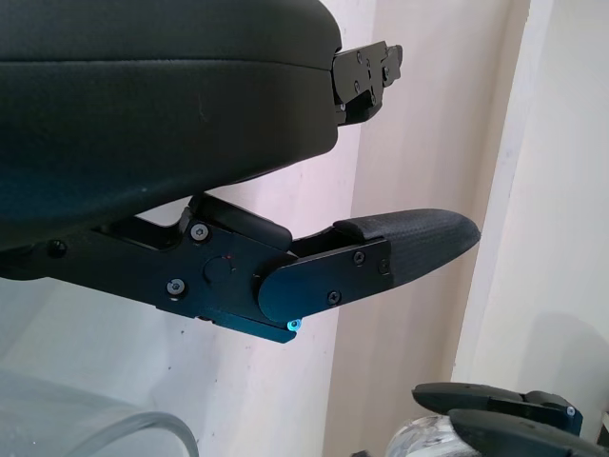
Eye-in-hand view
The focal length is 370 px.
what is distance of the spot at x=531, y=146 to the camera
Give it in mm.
Around 511 mm.
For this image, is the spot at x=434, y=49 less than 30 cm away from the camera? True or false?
False.
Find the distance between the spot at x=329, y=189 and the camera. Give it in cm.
That's 45.3 cm.
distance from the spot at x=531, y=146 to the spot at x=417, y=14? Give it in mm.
My estimate is 248 mm.
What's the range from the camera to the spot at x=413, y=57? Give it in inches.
I'd estimate 21.5 in.
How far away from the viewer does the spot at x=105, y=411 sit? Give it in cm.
The depth is 15.3 cm.
